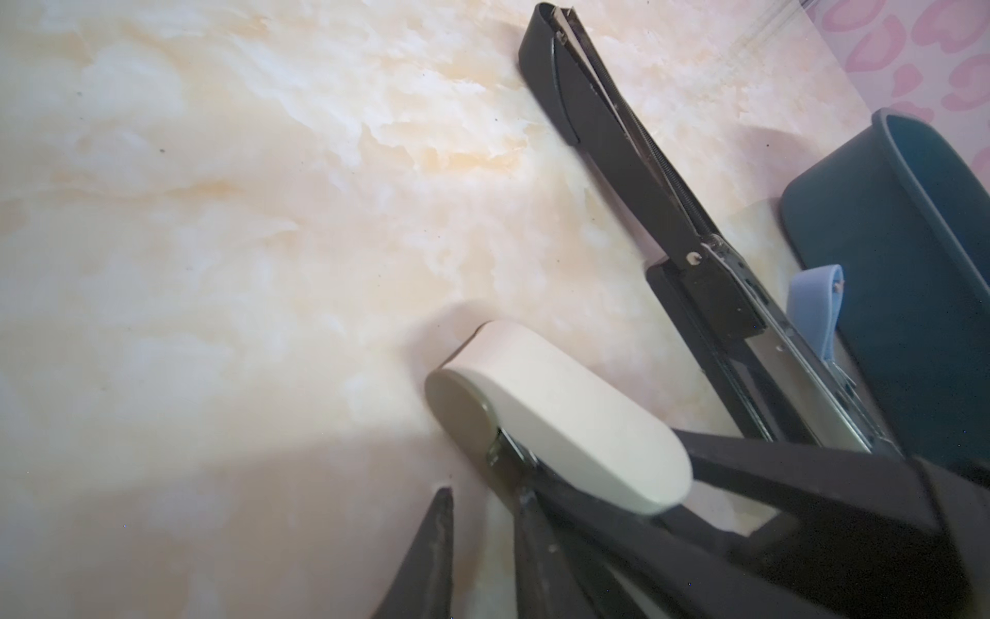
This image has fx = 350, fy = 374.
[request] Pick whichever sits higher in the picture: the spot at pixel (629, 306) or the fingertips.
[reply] the spot at pixel (629, 306)
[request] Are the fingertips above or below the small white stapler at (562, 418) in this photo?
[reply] below
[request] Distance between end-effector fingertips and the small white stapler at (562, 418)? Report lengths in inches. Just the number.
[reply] 1.4
